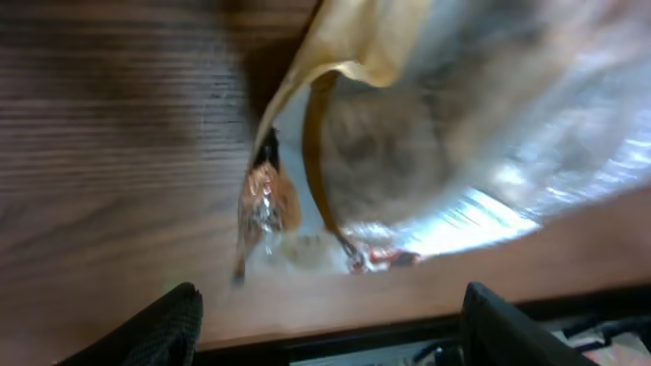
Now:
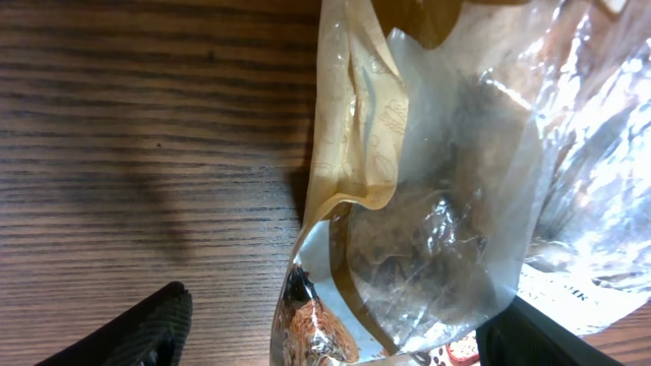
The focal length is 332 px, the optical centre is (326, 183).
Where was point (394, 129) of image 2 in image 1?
moved
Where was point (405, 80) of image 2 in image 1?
out of view
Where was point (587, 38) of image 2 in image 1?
out of view
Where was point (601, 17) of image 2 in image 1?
out of view
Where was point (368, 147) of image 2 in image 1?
moved
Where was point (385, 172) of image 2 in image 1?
moved
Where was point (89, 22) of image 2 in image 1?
out of view
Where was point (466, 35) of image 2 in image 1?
out of view
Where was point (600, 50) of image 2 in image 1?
out of view
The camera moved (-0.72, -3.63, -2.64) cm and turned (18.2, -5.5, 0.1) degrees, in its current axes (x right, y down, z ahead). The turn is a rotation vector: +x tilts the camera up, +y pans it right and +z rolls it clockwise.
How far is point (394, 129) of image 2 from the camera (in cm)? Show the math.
Match in image 1: it moved, so can't triangulate
Estimated depth ≈ 8.0 cm
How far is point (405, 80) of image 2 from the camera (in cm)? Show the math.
Match in image 1: out of view, so can't triangulate
Estimated depth ≈ 7.8 cm
